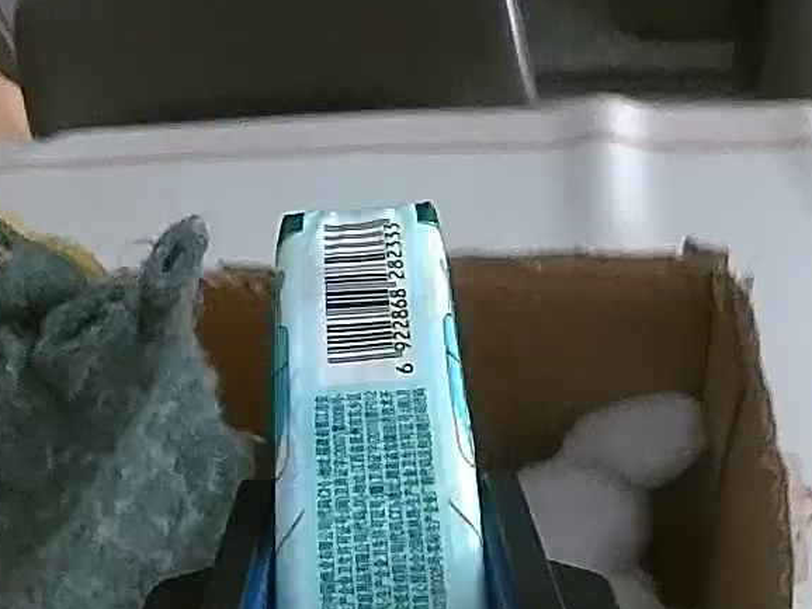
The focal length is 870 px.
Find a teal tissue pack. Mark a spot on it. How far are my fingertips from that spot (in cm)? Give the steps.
Where the fingertips would meet: at (381, 517), depth ~ 12.9 cm
Teal tissue pack: at (380, 550), depth ~ 9.8 cm
Forward = object depth - fingertip depth = 9.8 - 12.9 = -3.1 cm
Right of the fingertips ~ 0.0 cm
Down from the fingertips ~ -0.5 cm
Total distance = sqrt(forward**2 + right**2 + down**2) = sqrt((-3.1)**2 + 0.0**2 + (-0.5)**2) = 3.1 cm
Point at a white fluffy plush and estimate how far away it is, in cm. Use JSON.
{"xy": [590, 493], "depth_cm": 27.3}
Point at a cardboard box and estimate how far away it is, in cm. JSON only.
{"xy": [559, 334], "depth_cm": 26.2}
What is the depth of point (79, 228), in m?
0.546
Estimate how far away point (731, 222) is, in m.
0.428
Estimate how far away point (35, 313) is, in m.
0.148
